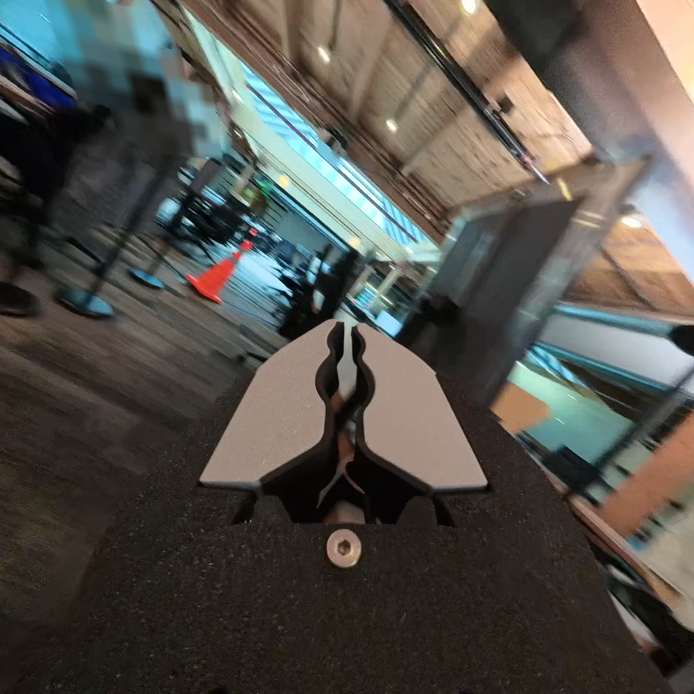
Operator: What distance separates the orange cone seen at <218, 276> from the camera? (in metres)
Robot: ~2.879 metres.
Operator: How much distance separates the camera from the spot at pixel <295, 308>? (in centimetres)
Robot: ~203.3 centimetres.
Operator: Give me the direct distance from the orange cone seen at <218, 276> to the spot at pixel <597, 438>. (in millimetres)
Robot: ~5155 millimetres.
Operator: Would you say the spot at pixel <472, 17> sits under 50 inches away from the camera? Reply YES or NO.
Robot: NO.
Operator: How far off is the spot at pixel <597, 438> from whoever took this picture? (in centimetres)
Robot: ~393.5 centimetres.
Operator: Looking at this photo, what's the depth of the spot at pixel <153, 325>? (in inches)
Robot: ~71.1 inches.
